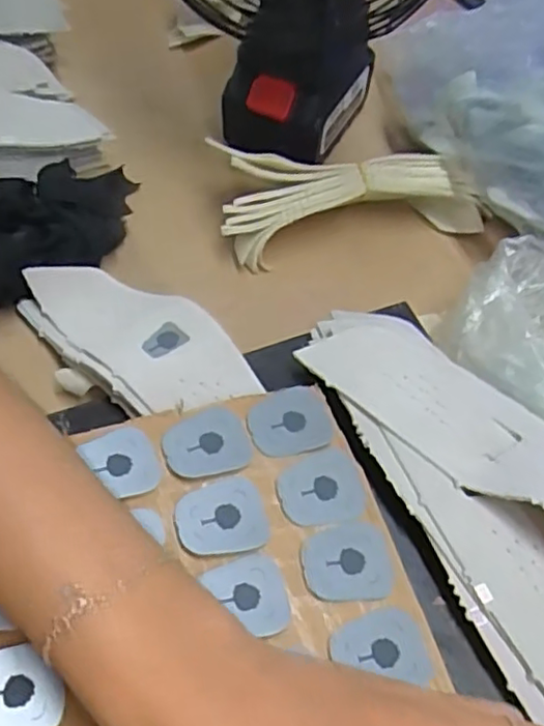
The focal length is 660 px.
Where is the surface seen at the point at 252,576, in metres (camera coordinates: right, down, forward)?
(-0.008, 0.090, 0.277)

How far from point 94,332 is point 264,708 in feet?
0.744

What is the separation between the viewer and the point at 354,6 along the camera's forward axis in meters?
0.394

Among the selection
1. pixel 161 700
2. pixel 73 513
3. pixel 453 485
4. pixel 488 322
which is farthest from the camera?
pixel 488 322

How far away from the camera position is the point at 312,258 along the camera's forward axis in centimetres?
43.0

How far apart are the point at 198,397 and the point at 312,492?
0.074m

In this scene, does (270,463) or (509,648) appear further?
(270,463)

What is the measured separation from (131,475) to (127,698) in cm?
12.0

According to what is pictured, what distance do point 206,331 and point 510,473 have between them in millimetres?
163

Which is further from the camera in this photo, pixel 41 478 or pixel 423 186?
pixel 423 186

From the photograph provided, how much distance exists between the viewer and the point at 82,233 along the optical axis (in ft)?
1.299

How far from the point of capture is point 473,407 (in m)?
0.325

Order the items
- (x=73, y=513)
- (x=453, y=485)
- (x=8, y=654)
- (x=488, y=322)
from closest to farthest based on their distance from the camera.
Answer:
(x=73, y=513), (x=8, y=654), (x=453, y=485), (x=488, y=322)

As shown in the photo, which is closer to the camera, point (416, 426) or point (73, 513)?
point (73, 513)

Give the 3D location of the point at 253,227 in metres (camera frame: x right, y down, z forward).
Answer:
(-0.011, -0.084, 0.410)

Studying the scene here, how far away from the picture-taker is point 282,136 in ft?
1.489

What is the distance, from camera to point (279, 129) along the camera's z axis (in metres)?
0.453

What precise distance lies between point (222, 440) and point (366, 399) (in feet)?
0.246

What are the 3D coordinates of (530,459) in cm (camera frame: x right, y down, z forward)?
(11.9, 4.5, 30.3)

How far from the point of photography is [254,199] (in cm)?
40.6

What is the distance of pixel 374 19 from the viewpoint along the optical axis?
1.387 ft

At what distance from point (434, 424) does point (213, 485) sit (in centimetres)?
11.0

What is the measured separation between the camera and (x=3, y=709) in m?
0.244
